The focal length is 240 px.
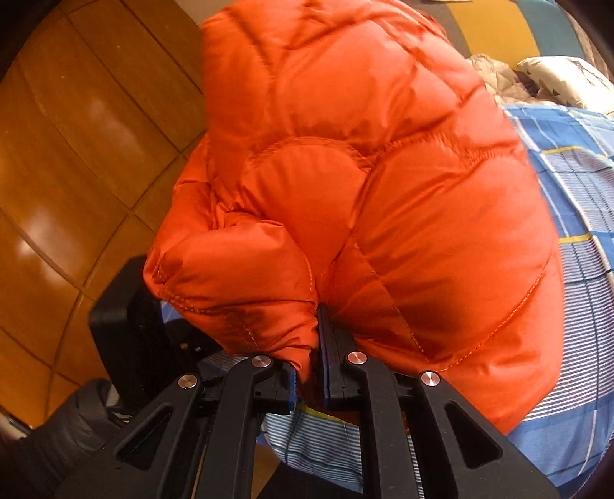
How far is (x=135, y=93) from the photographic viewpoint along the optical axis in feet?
2.36

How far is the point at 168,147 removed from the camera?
93.1cm

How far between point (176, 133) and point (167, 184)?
0.914 ft

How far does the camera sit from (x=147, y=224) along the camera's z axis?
879 mm

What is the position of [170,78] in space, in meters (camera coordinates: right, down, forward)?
(-0.740, -0.959, 0.852)

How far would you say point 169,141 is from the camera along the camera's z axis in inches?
36.64

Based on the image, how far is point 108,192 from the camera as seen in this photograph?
2.326ft

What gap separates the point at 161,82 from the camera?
0.82 metres

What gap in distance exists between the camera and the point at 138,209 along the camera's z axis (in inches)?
33.01

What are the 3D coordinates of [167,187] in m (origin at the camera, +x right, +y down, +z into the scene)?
(-0.657, -0.322, 0.954)

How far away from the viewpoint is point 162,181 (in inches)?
36.51

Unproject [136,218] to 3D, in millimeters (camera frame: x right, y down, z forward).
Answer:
(-742, -161, 830)

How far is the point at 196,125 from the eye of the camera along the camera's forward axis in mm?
1045
